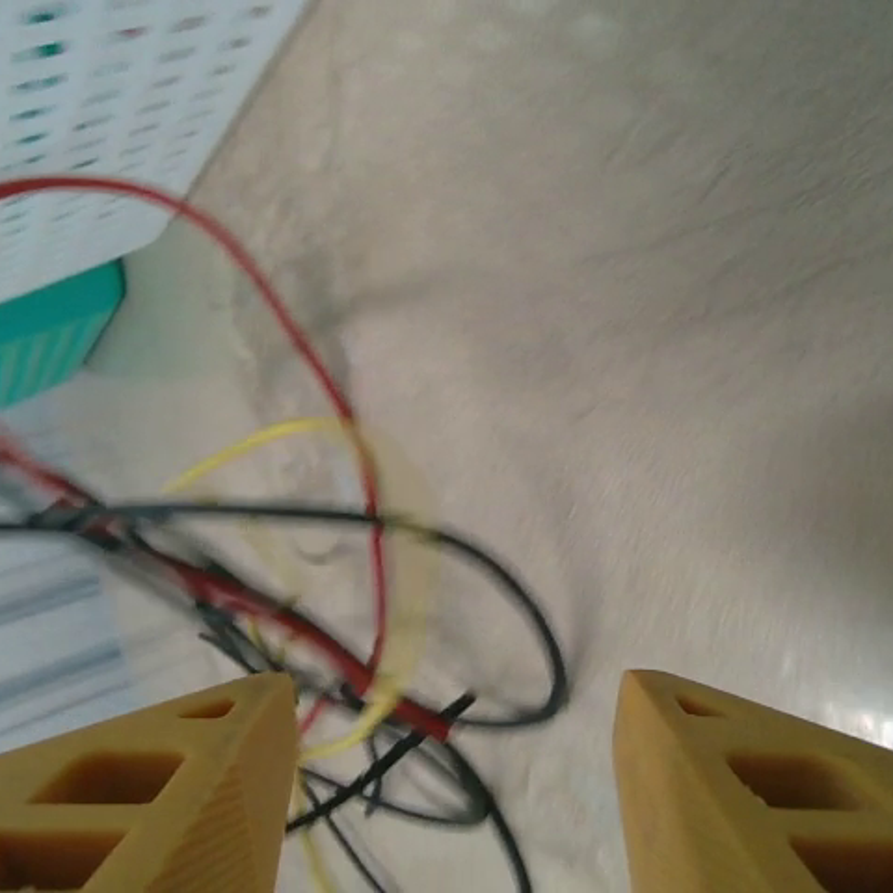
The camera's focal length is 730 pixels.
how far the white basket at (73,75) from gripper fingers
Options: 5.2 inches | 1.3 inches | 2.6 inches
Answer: 5.2 inches
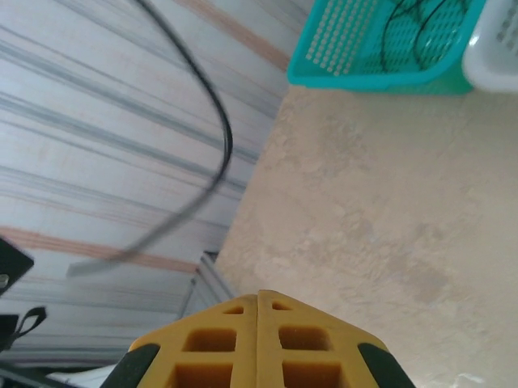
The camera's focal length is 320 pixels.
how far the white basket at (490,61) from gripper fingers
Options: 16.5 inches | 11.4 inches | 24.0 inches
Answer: 11.4 inches
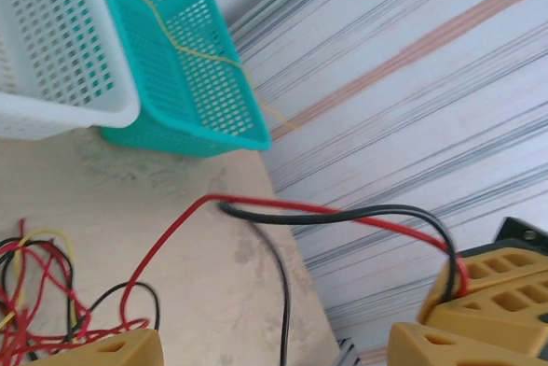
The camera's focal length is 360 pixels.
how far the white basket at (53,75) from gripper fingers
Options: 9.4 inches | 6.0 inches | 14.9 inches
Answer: 14.9 inches
